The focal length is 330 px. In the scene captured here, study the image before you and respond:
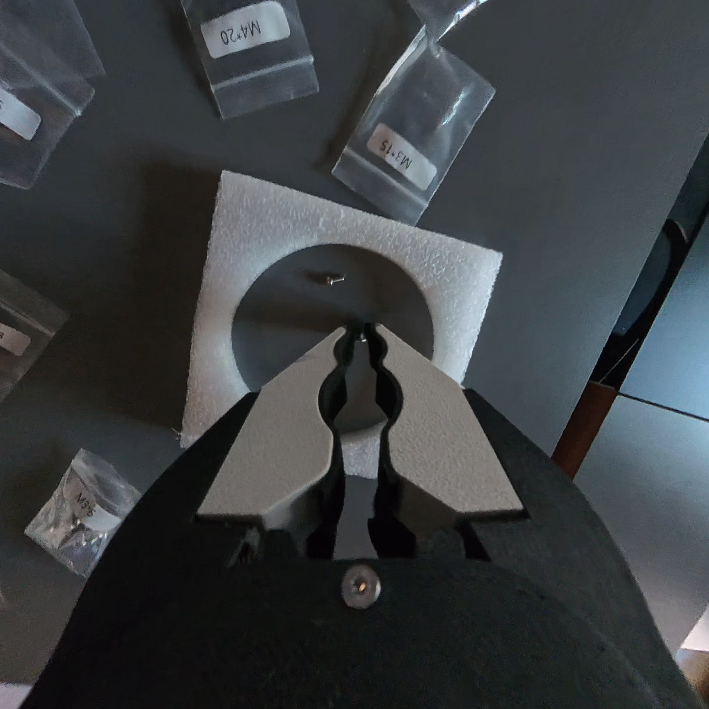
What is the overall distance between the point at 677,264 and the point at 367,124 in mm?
168

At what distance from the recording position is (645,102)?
141mm

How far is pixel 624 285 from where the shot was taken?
16.2 centimetres

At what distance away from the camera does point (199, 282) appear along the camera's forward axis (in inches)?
5.66

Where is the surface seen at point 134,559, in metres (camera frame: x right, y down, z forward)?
(-0.038, 0.035, 0.058)

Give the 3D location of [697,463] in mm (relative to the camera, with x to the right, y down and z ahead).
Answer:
(212, 67, 197)

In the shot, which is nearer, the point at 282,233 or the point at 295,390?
the point at 295,390

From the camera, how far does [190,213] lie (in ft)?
0.449

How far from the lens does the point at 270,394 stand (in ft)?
0.314

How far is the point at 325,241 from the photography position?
0.133m

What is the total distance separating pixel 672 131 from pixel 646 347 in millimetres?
102

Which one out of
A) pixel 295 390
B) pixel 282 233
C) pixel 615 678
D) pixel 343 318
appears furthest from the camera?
pixel 343 318

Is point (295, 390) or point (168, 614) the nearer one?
point (168, 614)

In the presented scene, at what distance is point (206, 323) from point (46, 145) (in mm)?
84

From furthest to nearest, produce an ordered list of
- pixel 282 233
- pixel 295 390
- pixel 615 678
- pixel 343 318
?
1. pixel 343 318
2. pixel 282 233
3. pixel 295 390
4. pixel 615 678

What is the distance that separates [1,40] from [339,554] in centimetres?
25.7

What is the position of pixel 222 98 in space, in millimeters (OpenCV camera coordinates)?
(-50, -97, 127)

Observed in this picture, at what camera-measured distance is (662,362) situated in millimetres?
176

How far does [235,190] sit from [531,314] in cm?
14.3

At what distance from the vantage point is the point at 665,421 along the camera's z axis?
186 millimetres

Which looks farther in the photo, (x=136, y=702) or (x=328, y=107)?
(x=328, y=107)

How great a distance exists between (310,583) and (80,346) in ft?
0.496

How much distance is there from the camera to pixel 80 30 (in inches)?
4.67
